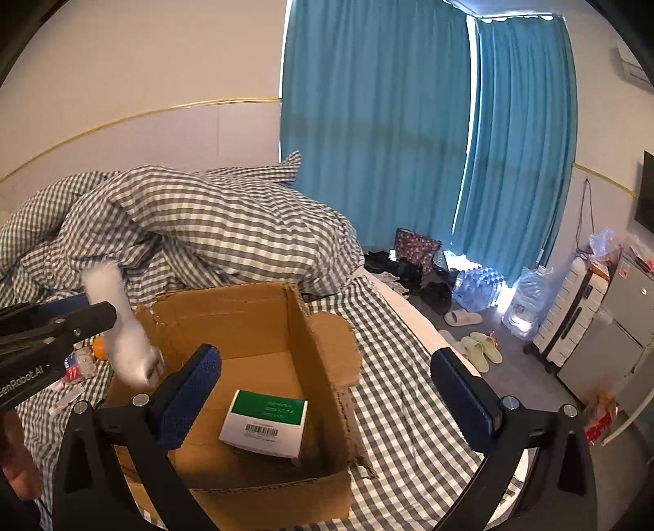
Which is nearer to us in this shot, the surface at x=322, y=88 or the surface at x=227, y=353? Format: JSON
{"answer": "surface at x=227, y=353"}
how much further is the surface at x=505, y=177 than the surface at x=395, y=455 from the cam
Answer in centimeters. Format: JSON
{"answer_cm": 124.8}
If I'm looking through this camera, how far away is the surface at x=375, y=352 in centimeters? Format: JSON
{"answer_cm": 43.5}
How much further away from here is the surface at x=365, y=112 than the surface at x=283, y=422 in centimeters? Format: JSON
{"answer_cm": 109.8}
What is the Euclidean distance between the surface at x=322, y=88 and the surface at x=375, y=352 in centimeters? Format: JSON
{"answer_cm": 141.9}
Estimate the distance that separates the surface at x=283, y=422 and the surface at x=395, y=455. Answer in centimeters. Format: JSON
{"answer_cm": 16.9}
